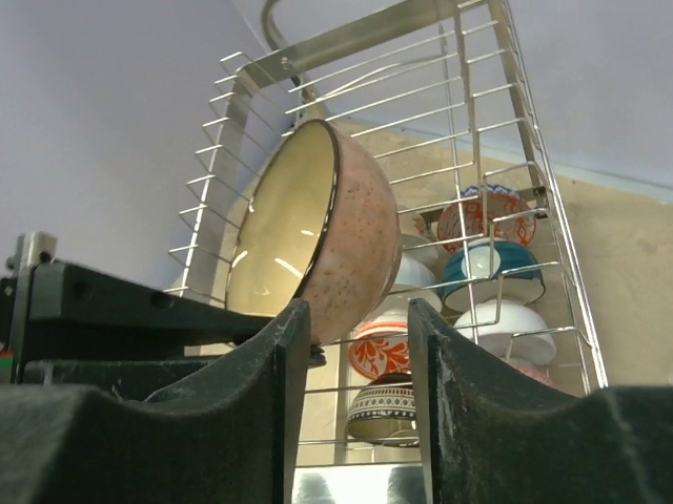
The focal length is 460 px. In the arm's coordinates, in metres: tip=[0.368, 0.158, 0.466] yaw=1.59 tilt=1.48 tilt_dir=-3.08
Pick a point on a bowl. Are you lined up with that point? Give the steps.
Bowl: pixel (317, 252)
Where the gripper would land if lowered straight down: (532, 479)
Offset right in the image ≈ -0.028 m
Offset up in the image ≈ 0.040 m
Image right, in the arm's axes = (cos(yaw), sin(yaw)) = (cos(1.59), sin(1.59)) = (-0.019, 1.000)
Image up, in the arm's axes = (-sin(yaw), cos(yaw)) = (-1.000, -0.019)
Move = offset right * image right + offset up * image up = -0.028 * (-0.019, 1.000) + 0.040 * (-1.000, -0.019) = (-0.039, -0.029) m
Target = tip + move = (0.368, 0.158) + (-0.039, -0.029) = (0.329, 0.129) m
Length of the move = sqrt((-0.039)^2 + (-0.029)^2) = 0.049 m
Lined up (within 0.02 m)? 0.049 >= 0.02, so no
